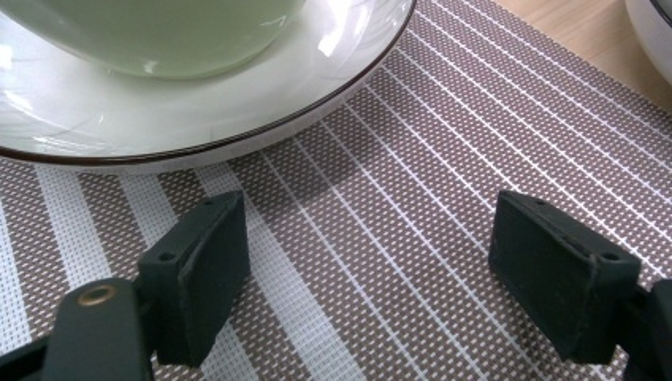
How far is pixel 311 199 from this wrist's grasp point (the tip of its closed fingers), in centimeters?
1.9

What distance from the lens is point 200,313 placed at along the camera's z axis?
0.215 ft

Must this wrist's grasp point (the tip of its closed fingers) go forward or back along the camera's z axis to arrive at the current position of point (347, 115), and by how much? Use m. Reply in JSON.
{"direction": "forward", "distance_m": 0.019}

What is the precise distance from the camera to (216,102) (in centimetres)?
12.8

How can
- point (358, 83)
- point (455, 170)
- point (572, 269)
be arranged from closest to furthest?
point (572, 269) < point (358, 83) < point (455, 170)

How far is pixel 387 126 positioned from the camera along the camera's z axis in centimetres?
12.9

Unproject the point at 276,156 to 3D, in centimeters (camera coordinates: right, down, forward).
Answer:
(-2.1, -1.2, 12.2)

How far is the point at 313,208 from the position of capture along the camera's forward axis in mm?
111

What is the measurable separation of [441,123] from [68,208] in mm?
132

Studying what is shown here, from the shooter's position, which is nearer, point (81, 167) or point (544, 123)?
point (81, 167)

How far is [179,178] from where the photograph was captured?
0.117m

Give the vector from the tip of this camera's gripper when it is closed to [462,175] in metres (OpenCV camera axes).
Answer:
(0.033, -0.011, 0.006)

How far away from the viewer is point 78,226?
0.354 ft

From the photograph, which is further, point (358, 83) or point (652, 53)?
point (652, 53)

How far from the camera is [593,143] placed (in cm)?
12.6

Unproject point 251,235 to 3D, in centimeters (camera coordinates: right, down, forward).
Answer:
(-2.6, 1.4, 10.7)

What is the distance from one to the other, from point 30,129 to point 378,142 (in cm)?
11.6

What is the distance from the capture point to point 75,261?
0.102 meters

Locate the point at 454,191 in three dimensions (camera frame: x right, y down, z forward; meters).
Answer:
(0.040, 0.001, 0.115)

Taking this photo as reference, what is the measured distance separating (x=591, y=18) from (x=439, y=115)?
0.105 m

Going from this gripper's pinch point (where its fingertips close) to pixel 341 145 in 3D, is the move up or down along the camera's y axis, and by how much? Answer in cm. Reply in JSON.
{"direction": "up", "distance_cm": 2.3}

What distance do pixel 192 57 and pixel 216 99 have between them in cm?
1.9

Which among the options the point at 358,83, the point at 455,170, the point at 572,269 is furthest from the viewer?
the point at 455,170

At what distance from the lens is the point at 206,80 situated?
5.17 inches

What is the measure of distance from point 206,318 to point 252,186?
2.15 inches

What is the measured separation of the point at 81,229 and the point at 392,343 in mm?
101
